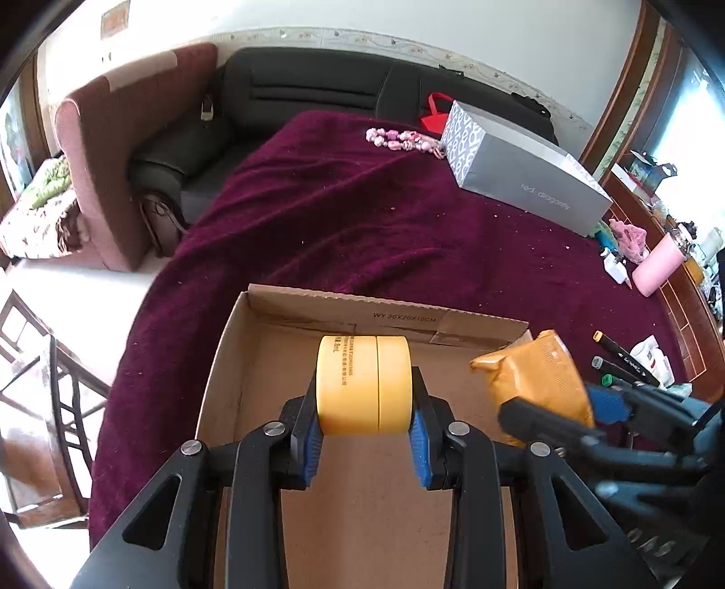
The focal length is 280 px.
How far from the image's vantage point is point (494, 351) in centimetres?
20.0

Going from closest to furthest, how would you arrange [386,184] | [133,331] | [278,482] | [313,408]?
[278,482]
[313,408]
[133,331]
[386,184]

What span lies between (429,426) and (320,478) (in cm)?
9.0

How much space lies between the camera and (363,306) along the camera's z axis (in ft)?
0.533

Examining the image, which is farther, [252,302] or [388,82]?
[388,82]

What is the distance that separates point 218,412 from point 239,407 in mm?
23

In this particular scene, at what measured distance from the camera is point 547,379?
0.362 feet

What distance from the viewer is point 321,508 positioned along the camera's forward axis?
0.398ft

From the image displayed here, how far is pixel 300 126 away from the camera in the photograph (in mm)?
375

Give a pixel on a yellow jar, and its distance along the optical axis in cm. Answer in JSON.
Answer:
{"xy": [365, 384], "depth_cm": 9.2}

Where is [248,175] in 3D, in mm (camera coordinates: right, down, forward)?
(-128, -146, 264)

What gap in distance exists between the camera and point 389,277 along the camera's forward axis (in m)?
0.227

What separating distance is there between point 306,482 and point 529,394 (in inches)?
4.01

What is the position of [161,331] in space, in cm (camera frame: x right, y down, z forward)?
(-13.9, 1.7, 15.3)

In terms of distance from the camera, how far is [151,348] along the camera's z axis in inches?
5.69

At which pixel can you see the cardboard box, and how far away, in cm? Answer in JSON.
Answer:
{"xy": [254, 358], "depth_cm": 16.2}

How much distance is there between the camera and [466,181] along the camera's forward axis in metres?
0.340

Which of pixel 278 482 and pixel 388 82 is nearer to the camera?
pixel 278 482

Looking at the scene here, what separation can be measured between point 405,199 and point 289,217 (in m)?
0.143
